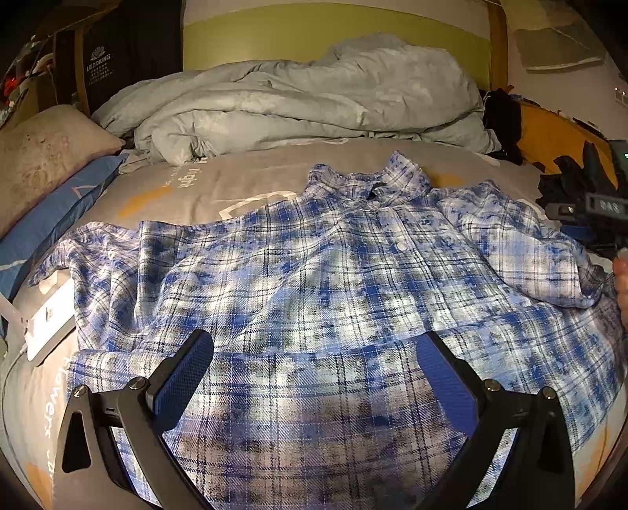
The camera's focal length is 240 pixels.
If I'm looking through this camera, how far away is pixel (440,127)?
55.1 cm
How far back from pixel (214,309) is pixel (480,226) along the optical axis?
4.3 cm
what depth is pixel (263,309) at
18.7 cm
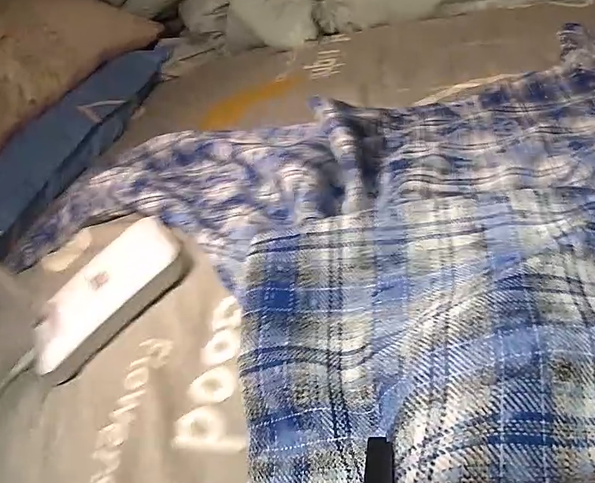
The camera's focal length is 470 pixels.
If I'm looking through this camera, how far away is pixel (32,258)?
45.0 cm
How far back from pixel (574,474) is pixel (342,26) along the optical axis?
58.4 cm
what depth is pixel (55,209) at
52.7 cm
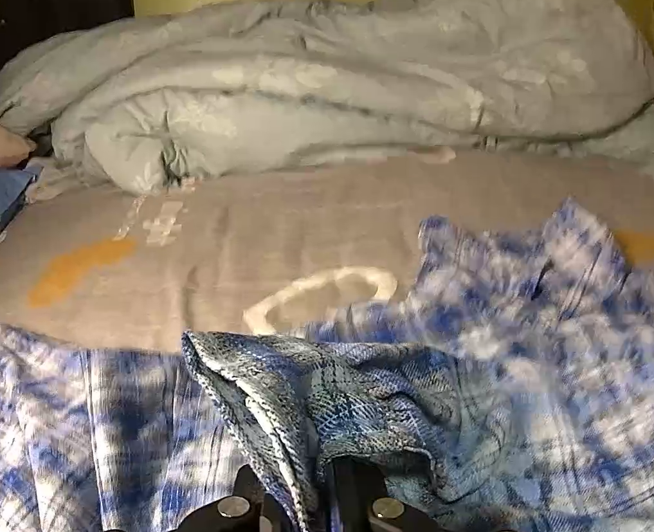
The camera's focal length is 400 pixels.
If I'm looking through this camera, how far away is pixel (629,344)?
21.3 cm
How far back from pixel (47,513) is pixel (150,90) along the optical axis?
37.1 cm
what depth is pixel (573,247) at
29.7 cm
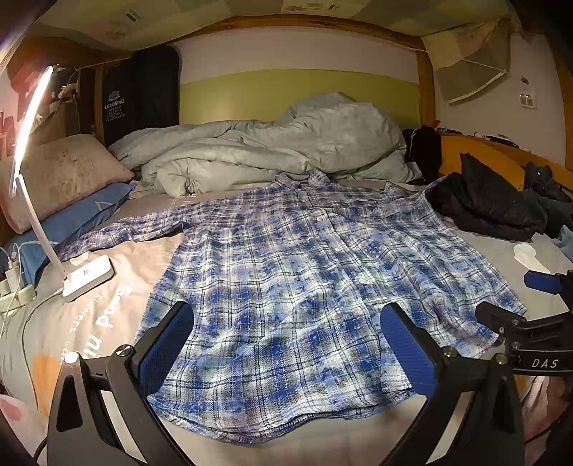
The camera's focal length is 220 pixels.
If I'm looking through this camera, how far away is pixel (299,302)?
27.5 cm
How far back from pixel (155,375) is pixel (459,215) along the optical axis?
35.6 cm
what depth is pixel (227,107) at
107.6 cm
